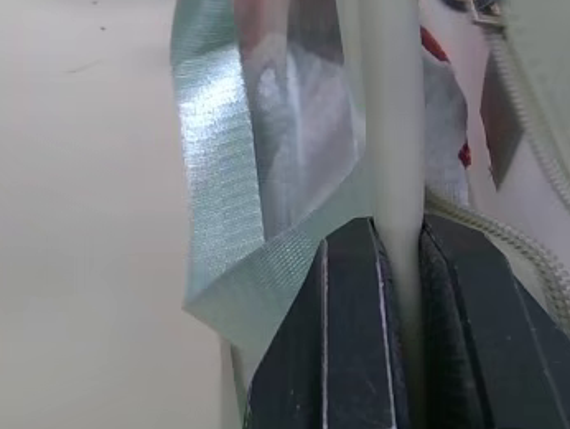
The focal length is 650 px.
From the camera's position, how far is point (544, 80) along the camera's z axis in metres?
0.119

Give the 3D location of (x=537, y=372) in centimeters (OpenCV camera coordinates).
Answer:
(2.4, 1.5, 6.1)

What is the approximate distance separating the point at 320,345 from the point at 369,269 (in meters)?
0.012

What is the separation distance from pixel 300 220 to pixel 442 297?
63mm

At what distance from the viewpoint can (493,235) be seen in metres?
0.097

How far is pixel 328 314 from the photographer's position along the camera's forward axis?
6.9 cm

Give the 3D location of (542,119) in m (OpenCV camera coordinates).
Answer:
(0.047, -0.017, 0.115)

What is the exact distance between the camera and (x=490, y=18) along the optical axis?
0.122 m

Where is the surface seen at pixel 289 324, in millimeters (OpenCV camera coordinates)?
(1, 12, 70)

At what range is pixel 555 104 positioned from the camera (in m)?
0.117

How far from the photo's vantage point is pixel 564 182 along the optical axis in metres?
0.110

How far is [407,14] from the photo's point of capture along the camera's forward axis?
0.289ft

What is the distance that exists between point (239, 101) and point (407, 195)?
11.2cm

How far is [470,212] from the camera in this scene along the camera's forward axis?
97mm

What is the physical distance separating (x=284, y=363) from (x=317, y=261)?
15 millimetres

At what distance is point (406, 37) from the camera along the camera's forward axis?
0.287 feet

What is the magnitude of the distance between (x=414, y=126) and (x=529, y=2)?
0.192 feet
